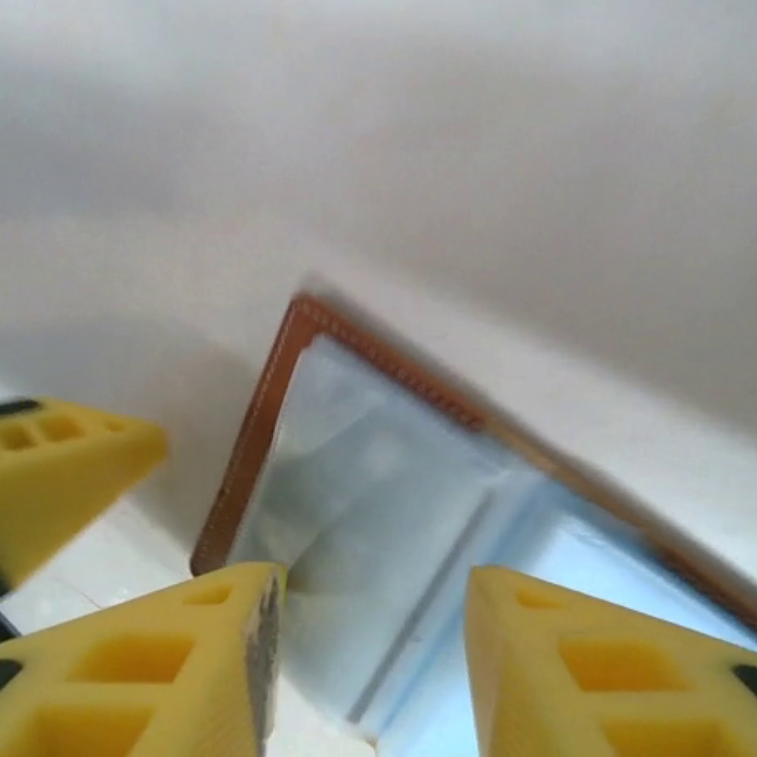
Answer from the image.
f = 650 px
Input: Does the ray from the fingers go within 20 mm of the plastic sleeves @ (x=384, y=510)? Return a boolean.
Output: false
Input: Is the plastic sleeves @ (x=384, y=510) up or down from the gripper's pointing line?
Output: down
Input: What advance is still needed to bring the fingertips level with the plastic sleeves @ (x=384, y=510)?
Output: approximately 63 mm
